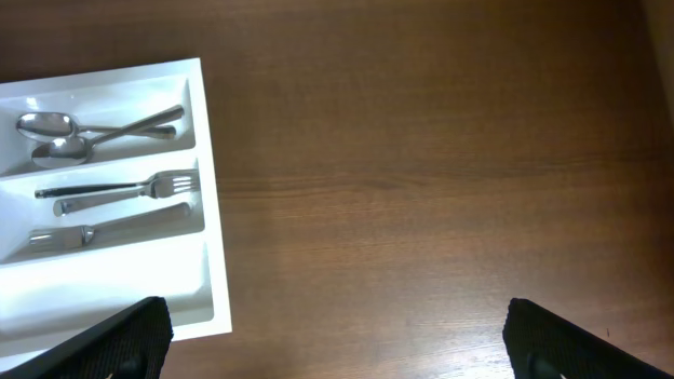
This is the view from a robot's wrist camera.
**is the spot at pixel x=354, y=357 closer than 7 inches to the camera
Answer in JSON.**
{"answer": false}

**Next: the spot at pixel x=223, y=292 or the spot at pixel x=22, y=71, which is closer to the camera? Answer in JSON.**
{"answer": "spot at pixel x=223, y=292"}

**Roughly how far is the spot at pixel x=22, y=71 from the spot at pixel x=354, y=357 in the actual scene in inches? No need to be exact. Answer in JSON.**
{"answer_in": 23}

